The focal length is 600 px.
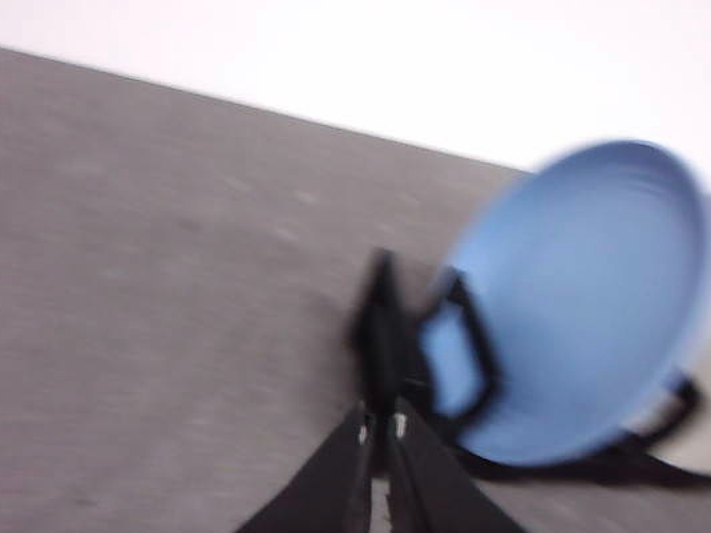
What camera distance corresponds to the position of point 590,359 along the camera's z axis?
326 mm

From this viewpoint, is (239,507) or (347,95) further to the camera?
(347,95)

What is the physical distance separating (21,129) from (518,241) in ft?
1.446

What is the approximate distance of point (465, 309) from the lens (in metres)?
0.372

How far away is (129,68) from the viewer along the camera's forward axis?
696 millimetres

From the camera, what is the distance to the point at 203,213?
515mm

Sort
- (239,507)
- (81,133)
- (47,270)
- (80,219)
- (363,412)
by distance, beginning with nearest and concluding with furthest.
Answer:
(363,412) < (239,507) < (47,270) < (80,219) < (81,133)

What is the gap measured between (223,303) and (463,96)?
0.450m

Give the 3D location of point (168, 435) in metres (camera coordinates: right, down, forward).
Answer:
(-0.101, 0.091, 0.331)

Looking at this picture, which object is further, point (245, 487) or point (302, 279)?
point (302, 279)

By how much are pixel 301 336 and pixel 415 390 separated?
135 mm

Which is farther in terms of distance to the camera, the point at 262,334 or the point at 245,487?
the point at 262,334

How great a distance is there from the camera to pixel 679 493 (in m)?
0.391

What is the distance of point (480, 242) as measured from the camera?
0.427m

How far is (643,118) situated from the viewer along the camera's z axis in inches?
30.50

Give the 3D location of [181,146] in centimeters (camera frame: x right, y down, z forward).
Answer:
(-16.9, -11.7, 59.9)

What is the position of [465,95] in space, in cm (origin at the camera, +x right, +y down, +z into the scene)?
(13.5, -21.0, 73.9)

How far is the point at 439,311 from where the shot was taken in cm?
40.7

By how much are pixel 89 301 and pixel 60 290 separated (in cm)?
2.0

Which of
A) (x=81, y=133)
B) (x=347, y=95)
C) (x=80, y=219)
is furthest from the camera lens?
(x=347, y=95)

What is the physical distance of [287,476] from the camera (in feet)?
1.077

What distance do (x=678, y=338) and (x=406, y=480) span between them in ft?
0.738

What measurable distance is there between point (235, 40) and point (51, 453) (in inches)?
20.18
